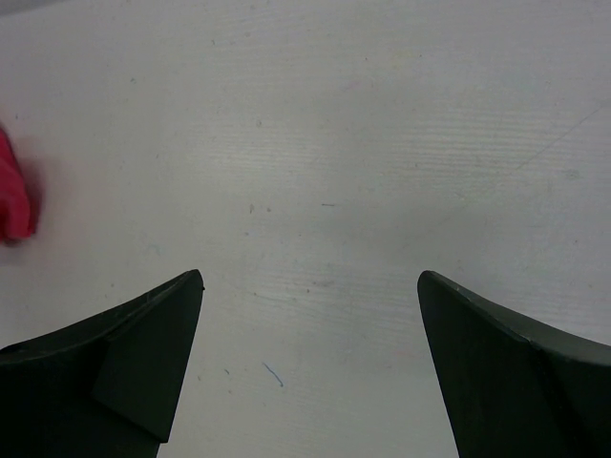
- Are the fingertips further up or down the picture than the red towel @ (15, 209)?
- down
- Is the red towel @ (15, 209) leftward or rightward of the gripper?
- left
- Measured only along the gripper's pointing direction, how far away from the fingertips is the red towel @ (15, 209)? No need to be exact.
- 17 centimetres
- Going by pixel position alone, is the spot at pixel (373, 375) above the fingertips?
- no
